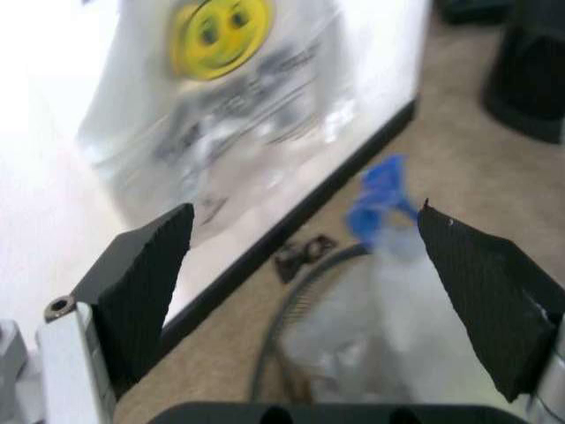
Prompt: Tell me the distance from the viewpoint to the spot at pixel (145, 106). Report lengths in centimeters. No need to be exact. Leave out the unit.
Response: 28

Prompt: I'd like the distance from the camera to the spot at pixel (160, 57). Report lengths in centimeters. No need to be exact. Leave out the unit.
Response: 28

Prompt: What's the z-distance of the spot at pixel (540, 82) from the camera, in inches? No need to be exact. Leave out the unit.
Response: 24

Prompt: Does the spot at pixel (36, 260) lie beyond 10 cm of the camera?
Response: yes

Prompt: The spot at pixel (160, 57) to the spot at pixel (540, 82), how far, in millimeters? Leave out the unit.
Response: 742

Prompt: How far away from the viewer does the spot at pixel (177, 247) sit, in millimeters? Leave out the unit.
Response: 109

